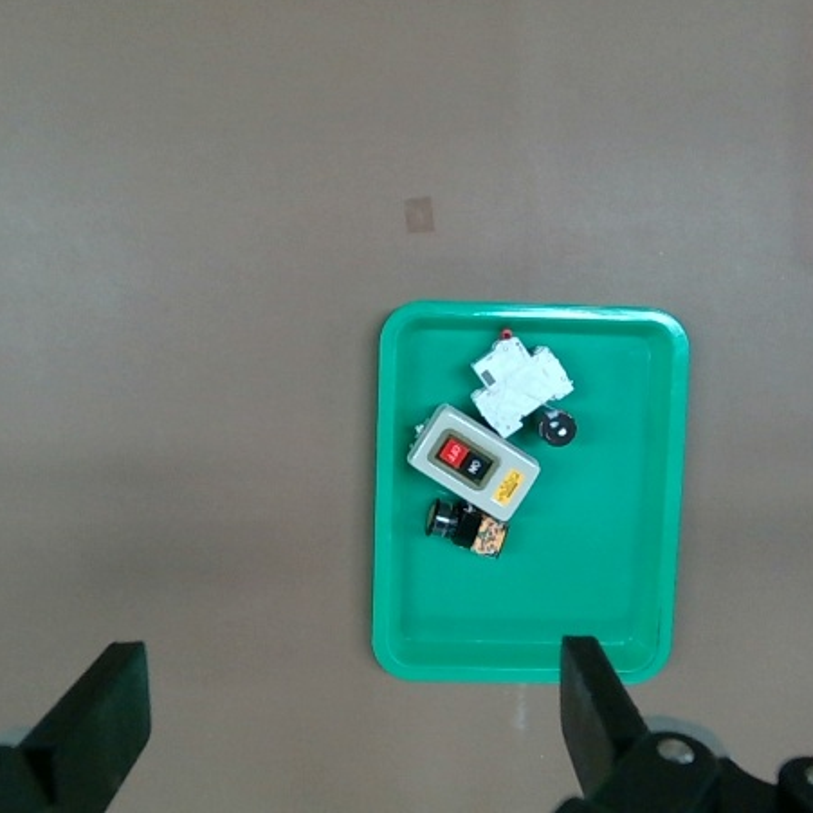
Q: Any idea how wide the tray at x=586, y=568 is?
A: Something like 10.2 inches.
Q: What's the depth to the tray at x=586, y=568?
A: The tray at x=586, y=568 sits about 24.9 inches away.
